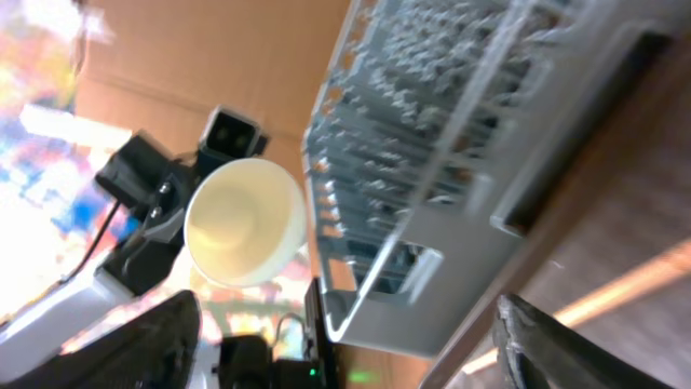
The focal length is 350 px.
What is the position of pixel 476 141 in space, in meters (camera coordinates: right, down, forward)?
(0.087, -0.034, 0.227)

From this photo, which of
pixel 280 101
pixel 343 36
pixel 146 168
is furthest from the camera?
pixel 280 101

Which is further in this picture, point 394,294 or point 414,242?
point 394,294

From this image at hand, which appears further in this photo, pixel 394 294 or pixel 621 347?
pixel 394 294

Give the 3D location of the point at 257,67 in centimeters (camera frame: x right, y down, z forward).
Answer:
(-19.6, -28.9, 80.5)

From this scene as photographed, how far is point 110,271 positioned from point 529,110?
1.368ft

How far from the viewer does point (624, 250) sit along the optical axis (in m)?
0.198

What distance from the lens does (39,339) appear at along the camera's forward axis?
0.380 meters

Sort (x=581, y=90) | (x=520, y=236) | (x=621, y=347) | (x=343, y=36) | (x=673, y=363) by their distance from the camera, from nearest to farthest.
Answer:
1. (x=673, y=363)
2. (x=621, y=347)
3. (x=581, y=90)
4. (x=520, y=236)
5. (x=343, y=36)

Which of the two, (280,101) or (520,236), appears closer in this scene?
(520,236)

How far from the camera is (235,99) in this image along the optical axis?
0.839m

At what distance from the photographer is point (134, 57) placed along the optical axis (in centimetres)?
78.0

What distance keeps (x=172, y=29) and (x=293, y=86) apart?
283mm

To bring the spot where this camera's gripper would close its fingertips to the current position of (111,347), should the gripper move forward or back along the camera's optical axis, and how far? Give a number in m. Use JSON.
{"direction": "back", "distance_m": 0.029}

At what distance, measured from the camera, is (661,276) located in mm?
179

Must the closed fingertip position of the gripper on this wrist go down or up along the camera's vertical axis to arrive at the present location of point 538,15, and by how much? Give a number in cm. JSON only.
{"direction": "up", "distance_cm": 13.3}

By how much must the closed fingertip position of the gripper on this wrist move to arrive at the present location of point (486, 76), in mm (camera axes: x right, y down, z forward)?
(85, -104, 111)

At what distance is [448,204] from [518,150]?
5.8 cm

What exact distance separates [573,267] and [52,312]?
492mm

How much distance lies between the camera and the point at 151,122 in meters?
0.856

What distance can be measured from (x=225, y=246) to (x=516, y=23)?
0.252 meters

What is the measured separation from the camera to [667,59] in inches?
7.99

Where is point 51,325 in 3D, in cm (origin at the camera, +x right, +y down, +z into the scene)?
(-31.7, 14.5, 37.8)

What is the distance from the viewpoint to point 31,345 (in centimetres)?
38.0

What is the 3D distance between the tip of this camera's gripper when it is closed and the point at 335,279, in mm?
339

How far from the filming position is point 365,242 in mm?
469

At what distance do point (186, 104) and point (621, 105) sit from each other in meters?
0.843
